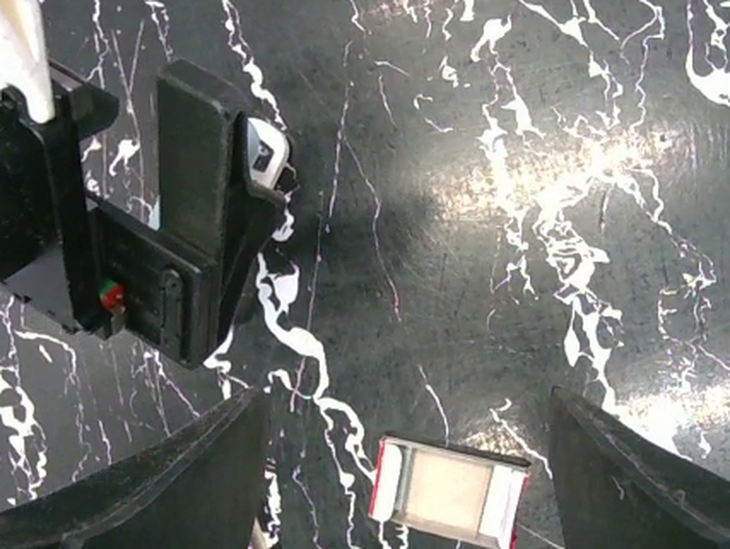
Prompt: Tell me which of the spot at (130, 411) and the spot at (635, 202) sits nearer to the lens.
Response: The spot at (635, 202)

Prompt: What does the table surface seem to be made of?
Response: Black marble with white veins

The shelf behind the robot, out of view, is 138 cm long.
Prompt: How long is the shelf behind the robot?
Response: 138 cm

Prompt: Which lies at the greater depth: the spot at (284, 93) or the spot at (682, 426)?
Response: The spot at (284, 93)

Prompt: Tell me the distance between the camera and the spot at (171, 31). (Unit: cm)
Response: 34.4 cm

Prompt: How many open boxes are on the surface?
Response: One

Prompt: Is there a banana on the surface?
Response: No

